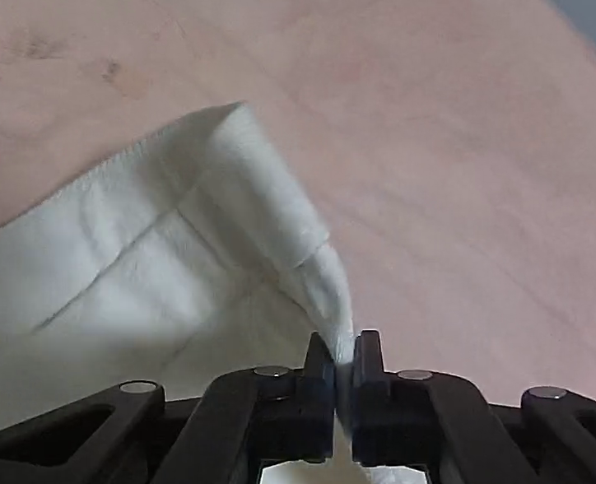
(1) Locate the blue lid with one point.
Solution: not in this picture
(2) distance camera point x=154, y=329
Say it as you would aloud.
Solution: one hundred seventy-two millimetres
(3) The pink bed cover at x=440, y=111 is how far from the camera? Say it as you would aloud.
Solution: three hundred twelve millimetres
